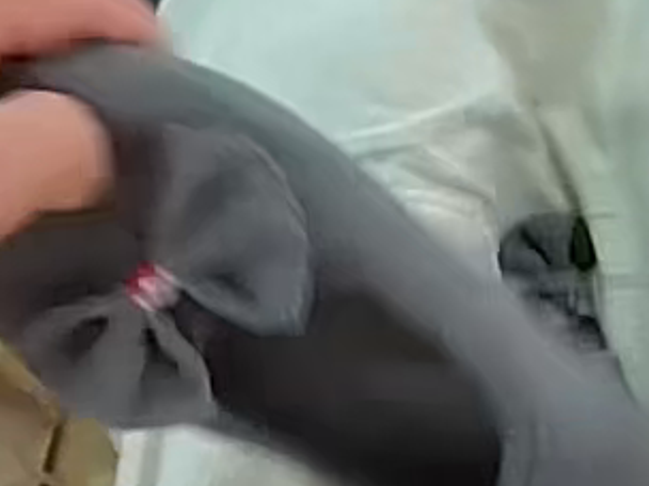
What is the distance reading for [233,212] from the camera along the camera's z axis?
29.9cm

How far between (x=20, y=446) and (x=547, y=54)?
489mm

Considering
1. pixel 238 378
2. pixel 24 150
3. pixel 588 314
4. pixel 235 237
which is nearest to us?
pixel 24 150

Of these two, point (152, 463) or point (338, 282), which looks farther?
point (152, 463)

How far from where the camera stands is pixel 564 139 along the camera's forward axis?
1.722 ft

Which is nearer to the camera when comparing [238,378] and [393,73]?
[238,378]

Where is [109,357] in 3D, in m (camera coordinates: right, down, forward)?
(-0.050, 0.027, 0.306)

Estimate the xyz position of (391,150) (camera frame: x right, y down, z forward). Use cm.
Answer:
(2.3, -3.1, 45.3)

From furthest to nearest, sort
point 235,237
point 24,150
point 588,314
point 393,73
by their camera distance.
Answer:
point 588,314
point 393,73
point 235,237
point 24,150

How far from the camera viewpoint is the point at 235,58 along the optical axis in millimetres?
478

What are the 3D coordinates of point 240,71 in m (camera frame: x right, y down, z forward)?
(-0.030, -0.062, 0.477)

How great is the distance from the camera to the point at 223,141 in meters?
0.30

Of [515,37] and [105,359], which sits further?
[515,37]

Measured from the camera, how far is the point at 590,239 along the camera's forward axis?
509mm

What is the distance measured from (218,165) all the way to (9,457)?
0.62 metres

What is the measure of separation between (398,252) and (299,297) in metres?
0.03

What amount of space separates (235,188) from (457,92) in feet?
0.62

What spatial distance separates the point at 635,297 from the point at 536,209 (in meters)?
0.05

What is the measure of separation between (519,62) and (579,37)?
1.10 inches

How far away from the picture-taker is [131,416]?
12.16 inches

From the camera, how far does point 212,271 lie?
303 mm

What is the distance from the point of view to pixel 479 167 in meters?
0.49

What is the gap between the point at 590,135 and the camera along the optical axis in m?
0.52
